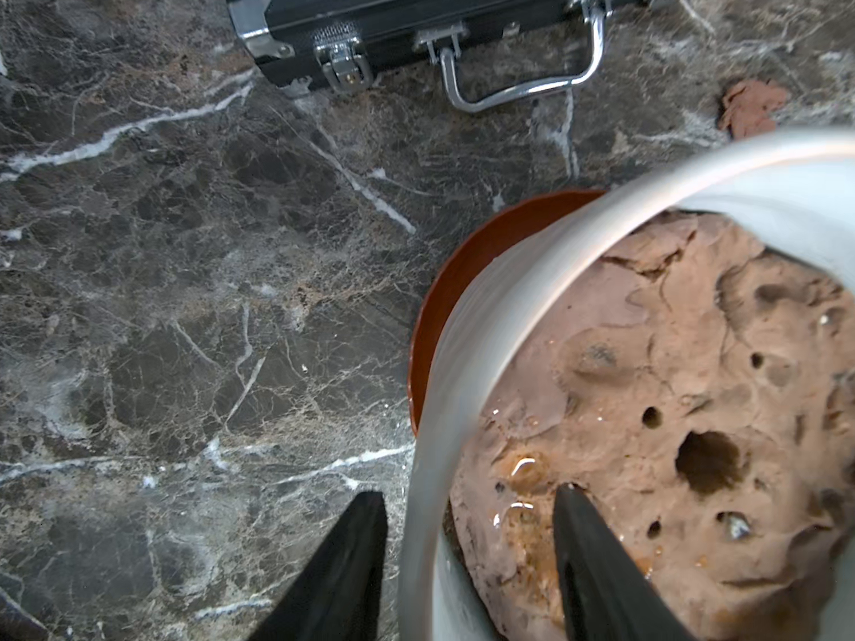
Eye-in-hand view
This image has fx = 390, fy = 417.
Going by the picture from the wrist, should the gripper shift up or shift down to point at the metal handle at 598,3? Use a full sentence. Going by the hand-eye camera, the hand must shift toward the metal handle at 598,3 up.
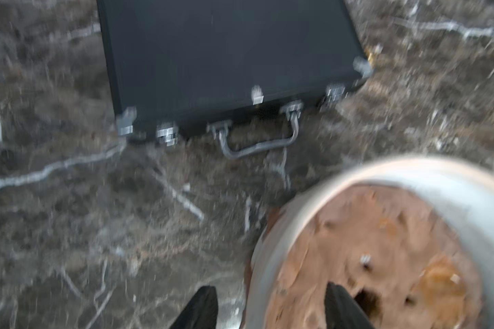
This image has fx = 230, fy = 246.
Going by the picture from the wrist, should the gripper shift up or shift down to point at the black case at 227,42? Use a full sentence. Going by the hand-eye camera, the hand must shift toward the black case at 227,42 up.
